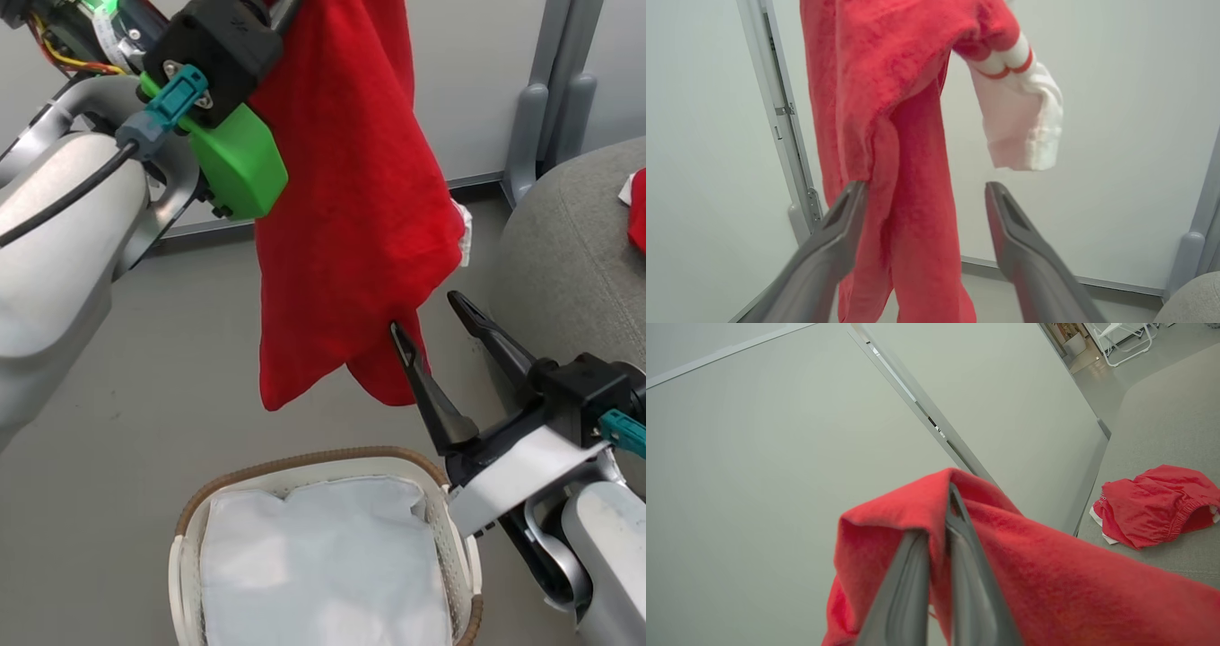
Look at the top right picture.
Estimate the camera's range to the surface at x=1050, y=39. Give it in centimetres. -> 58.4
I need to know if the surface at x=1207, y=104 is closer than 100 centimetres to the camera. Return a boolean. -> True
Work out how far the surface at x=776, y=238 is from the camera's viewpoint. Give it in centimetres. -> 75.4
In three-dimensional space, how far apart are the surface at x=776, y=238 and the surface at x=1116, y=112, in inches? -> 33.1
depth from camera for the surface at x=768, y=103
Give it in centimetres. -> 69.9
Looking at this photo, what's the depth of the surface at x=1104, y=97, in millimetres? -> 591
